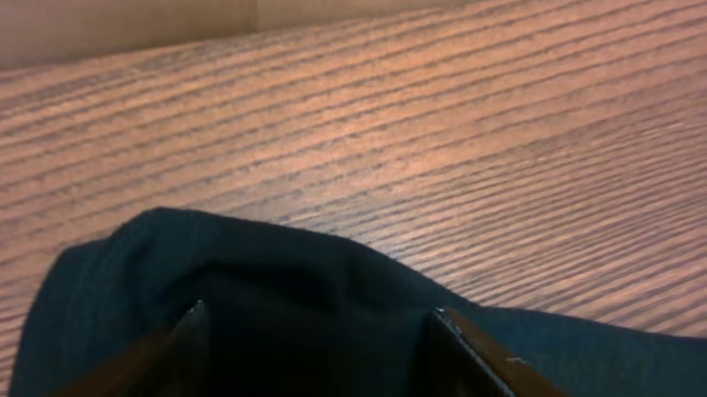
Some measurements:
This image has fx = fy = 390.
- How far is the fingertip position from the black fabric at pixel x=318, y=307? A rough figure will do.
- 2cm away.
